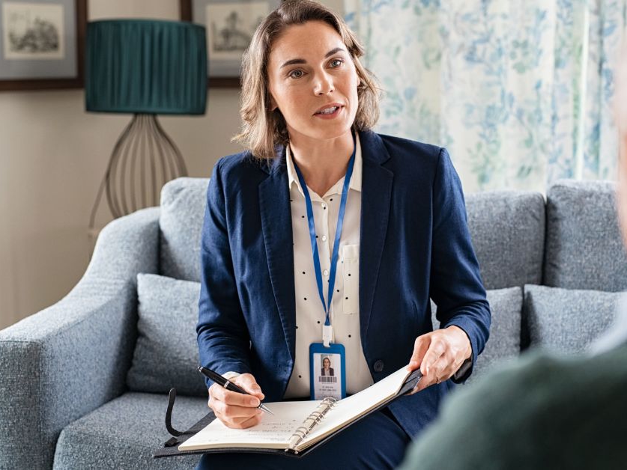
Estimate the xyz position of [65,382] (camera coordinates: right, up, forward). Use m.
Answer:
(-0.59, -0.35, 2.21)

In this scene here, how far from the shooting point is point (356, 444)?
1.70m

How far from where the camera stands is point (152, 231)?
8.83 feet

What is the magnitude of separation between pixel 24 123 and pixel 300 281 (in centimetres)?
214

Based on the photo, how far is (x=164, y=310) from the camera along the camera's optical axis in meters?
2.47

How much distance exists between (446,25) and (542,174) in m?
0.65

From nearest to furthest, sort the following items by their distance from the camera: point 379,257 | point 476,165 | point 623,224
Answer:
point 623,224, point 379,257, point 476,165

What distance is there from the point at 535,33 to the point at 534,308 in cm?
127

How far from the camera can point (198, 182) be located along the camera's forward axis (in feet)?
8.79

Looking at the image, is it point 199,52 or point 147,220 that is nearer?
point 147,220

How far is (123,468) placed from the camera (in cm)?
215

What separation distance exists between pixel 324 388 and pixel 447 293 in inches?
12.6

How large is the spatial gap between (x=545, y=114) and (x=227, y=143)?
1.52 m

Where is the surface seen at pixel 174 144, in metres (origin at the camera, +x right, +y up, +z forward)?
(-0.62, 0.41, 4.15)

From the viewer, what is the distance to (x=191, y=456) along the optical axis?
209cm

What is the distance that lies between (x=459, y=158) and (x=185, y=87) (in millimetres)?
1049

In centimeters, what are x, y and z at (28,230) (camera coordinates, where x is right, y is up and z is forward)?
(-113, 2, 372)

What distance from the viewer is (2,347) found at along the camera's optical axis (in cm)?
214

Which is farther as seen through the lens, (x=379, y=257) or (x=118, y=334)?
(x=118, y=334)

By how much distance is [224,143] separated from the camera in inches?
163

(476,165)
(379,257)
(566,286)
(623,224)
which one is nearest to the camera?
(623,224)

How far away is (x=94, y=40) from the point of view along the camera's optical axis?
11.1 ft

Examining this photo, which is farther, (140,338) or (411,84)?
(411,84)
